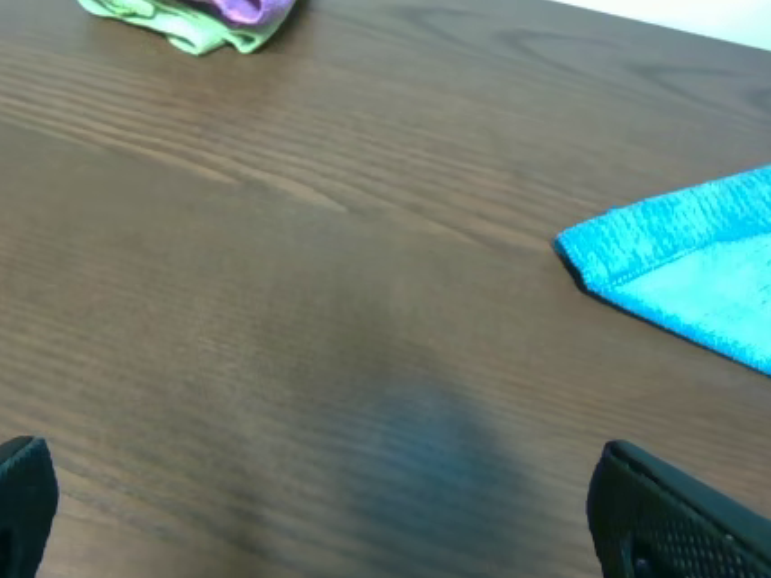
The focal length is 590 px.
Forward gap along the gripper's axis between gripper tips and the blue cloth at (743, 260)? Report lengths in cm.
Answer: Roughly 21.4 cm.
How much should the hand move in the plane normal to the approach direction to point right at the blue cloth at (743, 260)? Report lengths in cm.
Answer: 23.2 cm right; 6.5 cm down.
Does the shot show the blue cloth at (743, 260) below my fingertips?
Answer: No.
